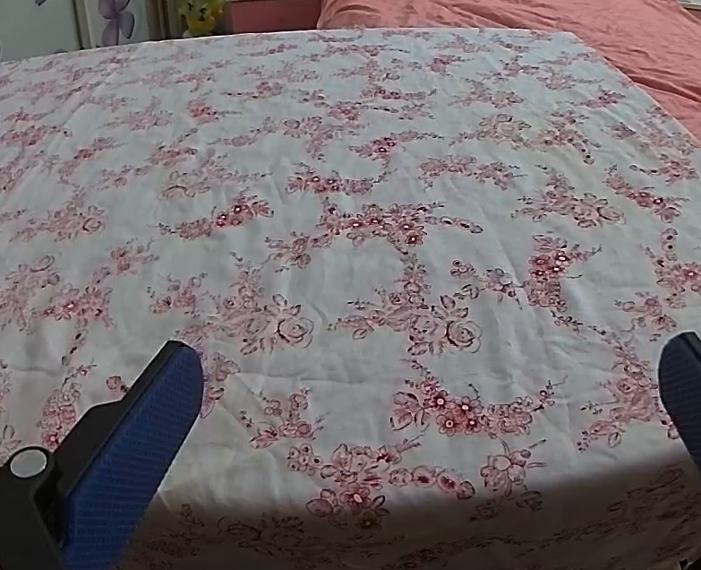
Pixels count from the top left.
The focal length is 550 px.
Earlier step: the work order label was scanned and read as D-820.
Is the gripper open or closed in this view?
It is open.
What's the straight distance from the spot at pixel 645,112 over to the table at 303,229? (Unit: meters) Round it.
0.34 m.
How far away does the spot at pixel 48,444 sit from the point where this was shot? (Unit: meters) Round it.
0.21 m.
The table at 303,229 — depth? (Unit: meters) Round it.
0.32 m.
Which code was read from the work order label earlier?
The work order label was read as D-820.
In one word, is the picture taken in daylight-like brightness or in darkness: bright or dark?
Bright
For this image, is the spot at pixel 524,50 less than 0.3 m away from the camera?
No.
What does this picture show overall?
A white cloth with a pink and red floral pattern covers a broad flat surface, with a gripper's blue and black fingers at the lower edges and pink fabric in the background.
